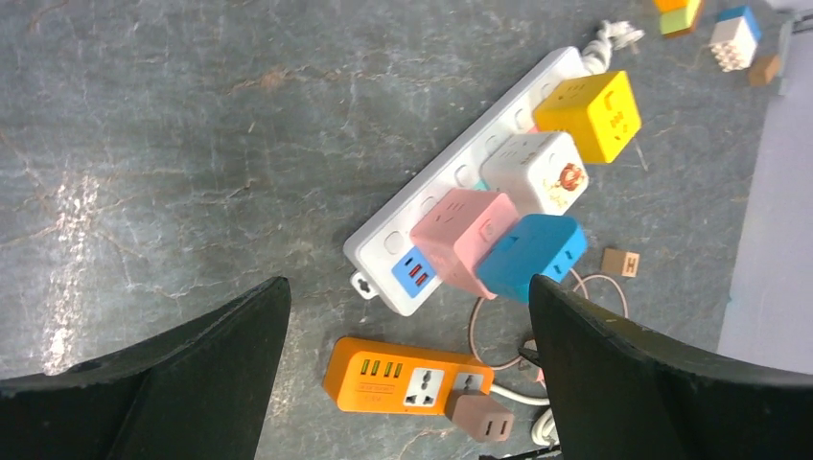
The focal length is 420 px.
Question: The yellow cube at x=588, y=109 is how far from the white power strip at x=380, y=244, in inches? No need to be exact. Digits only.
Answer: 8

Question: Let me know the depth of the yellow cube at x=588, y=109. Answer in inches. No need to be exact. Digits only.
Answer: 13

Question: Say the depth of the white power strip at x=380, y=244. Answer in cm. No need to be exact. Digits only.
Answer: 32

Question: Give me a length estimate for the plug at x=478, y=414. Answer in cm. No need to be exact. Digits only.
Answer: 6

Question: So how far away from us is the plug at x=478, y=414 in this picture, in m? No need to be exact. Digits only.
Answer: 0.34

